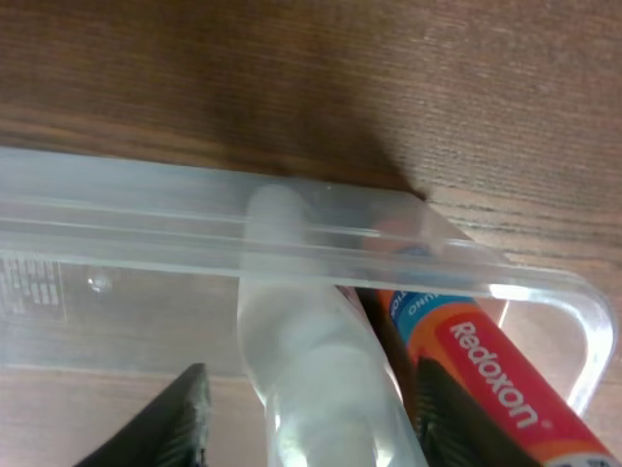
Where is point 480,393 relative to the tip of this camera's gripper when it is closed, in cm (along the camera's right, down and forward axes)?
(4.4, 0.3, 0.5)

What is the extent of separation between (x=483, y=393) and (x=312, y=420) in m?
0.044

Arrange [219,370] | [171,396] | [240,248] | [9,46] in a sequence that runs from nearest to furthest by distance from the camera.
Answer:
[171,396]
[240,248]
[9,46]
[219,370]

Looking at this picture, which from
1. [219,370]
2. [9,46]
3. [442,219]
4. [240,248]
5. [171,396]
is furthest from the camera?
[219,370]

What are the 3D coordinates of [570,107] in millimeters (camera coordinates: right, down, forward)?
(113, -55, 185)

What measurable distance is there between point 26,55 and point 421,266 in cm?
16.4

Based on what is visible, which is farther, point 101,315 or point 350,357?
point 101,315

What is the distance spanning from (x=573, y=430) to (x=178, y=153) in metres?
0.159

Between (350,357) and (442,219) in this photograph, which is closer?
(350,357)

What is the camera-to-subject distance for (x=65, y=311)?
0.199m

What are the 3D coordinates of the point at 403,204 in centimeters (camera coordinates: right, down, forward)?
(4.2, -1.3, 19.3)

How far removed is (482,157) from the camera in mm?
190

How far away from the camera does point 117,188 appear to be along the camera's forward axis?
6.99 inches

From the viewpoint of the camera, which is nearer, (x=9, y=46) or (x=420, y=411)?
(x=420, y=411)

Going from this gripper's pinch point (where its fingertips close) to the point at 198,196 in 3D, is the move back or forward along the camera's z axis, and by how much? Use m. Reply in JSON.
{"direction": "forward", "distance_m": 0.086}

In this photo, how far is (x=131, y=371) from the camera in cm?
21.7

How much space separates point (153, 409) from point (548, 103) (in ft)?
0.631

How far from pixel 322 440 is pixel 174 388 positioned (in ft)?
0.096

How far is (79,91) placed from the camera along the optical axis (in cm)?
16.2

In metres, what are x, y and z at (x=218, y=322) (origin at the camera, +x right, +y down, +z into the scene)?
(-0.047, 0.045, 0.210)

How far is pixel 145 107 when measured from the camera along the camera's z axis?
167 mm

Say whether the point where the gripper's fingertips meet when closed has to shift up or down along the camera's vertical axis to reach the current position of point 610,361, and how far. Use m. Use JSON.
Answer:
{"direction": "down", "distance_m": 0.039}

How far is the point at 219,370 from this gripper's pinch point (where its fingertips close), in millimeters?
140

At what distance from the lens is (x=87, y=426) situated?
22.8 cm

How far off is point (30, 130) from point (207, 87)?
0.246ft

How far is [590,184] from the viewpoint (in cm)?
20.1

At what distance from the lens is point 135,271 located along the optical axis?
19.5 centimetres
